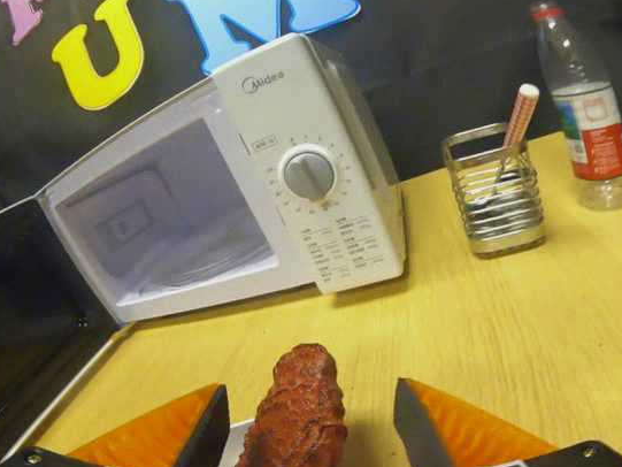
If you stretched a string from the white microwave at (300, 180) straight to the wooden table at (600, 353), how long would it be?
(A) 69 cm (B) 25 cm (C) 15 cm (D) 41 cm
(B)
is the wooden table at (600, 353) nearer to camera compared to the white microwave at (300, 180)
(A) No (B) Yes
(B)
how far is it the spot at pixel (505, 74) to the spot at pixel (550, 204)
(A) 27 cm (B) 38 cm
(B)
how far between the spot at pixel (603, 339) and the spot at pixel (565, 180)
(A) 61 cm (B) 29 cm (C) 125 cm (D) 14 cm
(B)
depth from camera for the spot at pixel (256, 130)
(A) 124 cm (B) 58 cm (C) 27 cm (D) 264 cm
(C)
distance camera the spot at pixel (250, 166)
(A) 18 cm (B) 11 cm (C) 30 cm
(C)
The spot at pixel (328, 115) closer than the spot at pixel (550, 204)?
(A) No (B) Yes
(B)
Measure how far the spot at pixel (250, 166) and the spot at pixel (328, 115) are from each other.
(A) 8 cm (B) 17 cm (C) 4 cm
(A)
